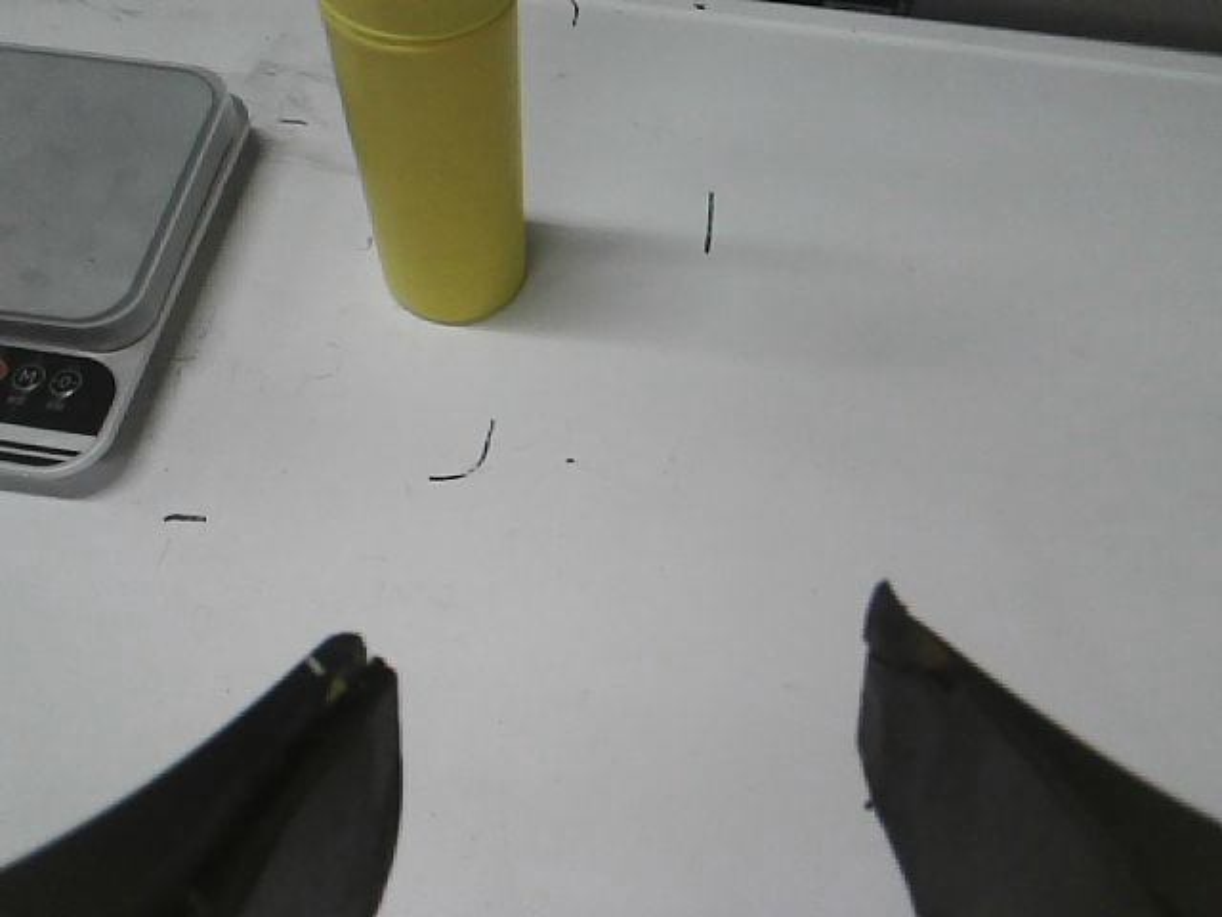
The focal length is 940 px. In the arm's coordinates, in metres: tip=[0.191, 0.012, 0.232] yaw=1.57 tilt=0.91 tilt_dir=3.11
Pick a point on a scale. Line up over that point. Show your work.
Scale: at (121, 148)
Going straight down, the gripper lands at: (604, 899)
Offset right in the picture: about -0.201 m
Offset up in the picture: about 0.283 m
Picture right, in the arm's axes = (cos(yaw), sin(yaw)) = (cos(1.57), sin(1.57)) = (0.001, 1.000)
Picture up, in the arm's axes = (-sin(yaw), cos(yaw)) = (-1.000, 0.001)
Move = offset right * picture right + offset up * picture up = -0.201 * (0.001, 1.000) + 0.283 * (-1.000, 0.001) = (-0.283, -0.201) m
Goal = tip + move = (0.191, 0.012) + (-0.283, -0.201) = (-0.092, -0.189) m
Length of the move = sqrt((-0.283)^2 + (-0.201)^2) = 0.347 m
Lined up before moving (within 0.02 m)? 0.347 >= 0.02, so no
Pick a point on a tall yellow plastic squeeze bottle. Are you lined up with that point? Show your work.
Tall yellow plastic squeeze bottle: at (426, 67)
Going straight down, the gripper lands at: (604, 899)
Offset right in the picture: about -0.055 m
Offset up in the picture: about 0.222 m
Picture right, in the arm's axes = (cos(yaw), sin(yaw)) = (cos(1.57), sin(1.57)) = (0.001, 1.000)
Picture up, in the arm's axes = (-sin(yaw), cos(yaw)) = (-1.000, 0.001)
Move = offset right * picture right + offset up * picture up = -0.055 * (0.001, 1.000) + 0.222 * (-1.000, 0.001) = (-0.222, -0.055) m
Goal = tip + move = (0.191, 0.012) + (-0.222, -0.055) = (-0.031, -0.043) m
Length of the move = sqrt((-0.222)^2 + (-0.055)^2) = 0.229 m
Lined up (within 0.02 m)? 0.229 >= 0.02, so no
